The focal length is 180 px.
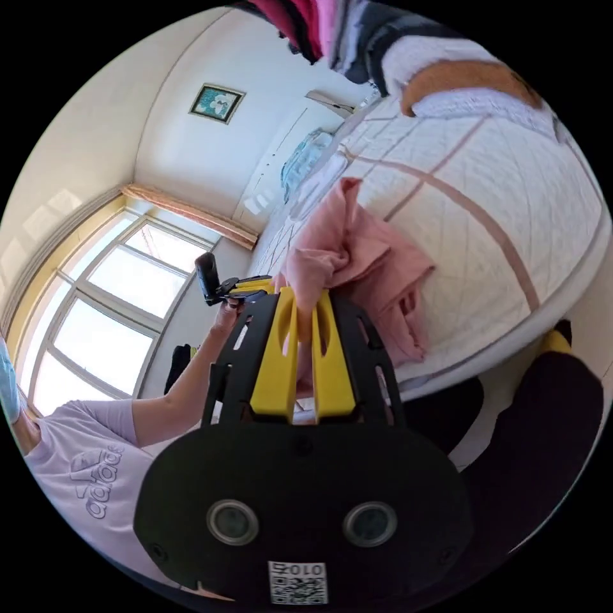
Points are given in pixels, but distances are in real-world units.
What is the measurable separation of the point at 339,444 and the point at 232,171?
7.452 feet

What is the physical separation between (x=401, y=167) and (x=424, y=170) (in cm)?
5.5

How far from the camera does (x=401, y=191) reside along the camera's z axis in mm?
160

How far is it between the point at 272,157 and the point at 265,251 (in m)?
1.228

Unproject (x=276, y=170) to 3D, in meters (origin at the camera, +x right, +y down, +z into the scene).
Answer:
(-0.315, -1.475, 1.491)

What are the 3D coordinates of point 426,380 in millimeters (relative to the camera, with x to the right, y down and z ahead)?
(124, 70, 154)

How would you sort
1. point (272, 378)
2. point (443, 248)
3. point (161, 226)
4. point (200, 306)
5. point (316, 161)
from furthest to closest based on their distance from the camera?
point (161, 226)
point (200, 306)
point (316, 161)
point (443, 248)
point (272, 378)

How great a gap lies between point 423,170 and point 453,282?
0.138 m

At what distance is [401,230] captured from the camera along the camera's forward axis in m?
0.151

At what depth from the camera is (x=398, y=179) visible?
6.75 inches

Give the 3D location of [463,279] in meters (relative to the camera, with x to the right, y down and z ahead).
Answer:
(0.116, -0.025, 0.101)

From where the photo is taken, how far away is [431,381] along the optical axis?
155 millimetres

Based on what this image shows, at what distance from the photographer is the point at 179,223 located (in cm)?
169.2

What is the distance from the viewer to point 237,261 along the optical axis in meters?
1.777

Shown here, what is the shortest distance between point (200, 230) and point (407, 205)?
2.332 m

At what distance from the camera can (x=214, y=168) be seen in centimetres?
141.1

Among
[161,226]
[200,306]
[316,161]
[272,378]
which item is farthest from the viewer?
[161,226]

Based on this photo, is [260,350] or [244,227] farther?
[244,227]

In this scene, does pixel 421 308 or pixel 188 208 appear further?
pixel 188 208

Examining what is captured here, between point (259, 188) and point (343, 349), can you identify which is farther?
point (259, 188)

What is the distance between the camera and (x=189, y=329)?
1224 mm

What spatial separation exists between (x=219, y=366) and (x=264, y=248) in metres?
1.235

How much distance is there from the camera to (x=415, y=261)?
0.417 feet
